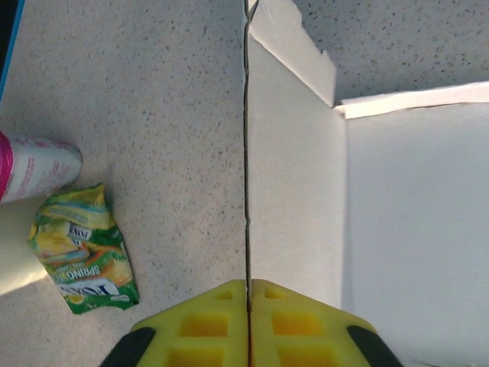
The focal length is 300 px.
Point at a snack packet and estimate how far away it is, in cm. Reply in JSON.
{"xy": [75, 237], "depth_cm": 32.0}
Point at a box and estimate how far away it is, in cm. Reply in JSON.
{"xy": [367, 189], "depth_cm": 24.0}
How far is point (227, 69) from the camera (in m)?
0.28
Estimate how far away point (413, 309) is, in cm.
23.5
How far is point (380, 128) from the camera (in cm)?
23.2
